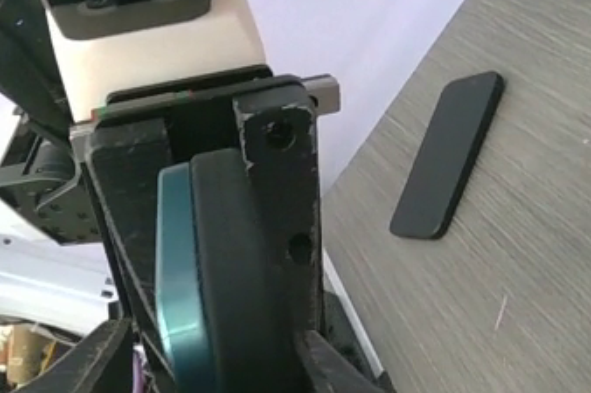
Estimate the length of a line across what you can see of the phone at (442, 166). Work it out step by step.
Physical size ~ 14.7 cm
Edges: (414, 239), (479, 74)
Size in pixels = sqrt((479 - 414)**2 + (239 - 74)**2) = 177 px
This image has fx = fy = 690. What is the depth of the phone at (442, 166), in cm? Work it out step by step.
Distance from the camera = focal length * physical size / size in pixels = 690 * 14.7 / 177 = 57.3 cm
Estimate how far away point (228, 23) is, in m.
0.191
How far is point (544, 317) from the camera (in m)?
0.415
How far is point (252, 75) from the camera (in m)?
0.198
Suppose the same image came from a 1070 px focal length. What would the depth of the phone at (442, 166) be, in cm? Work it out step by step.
Distance from the camera = focal length * physical size / size in pixels = 1070 * 14.7 / 177 = 88.9 cm
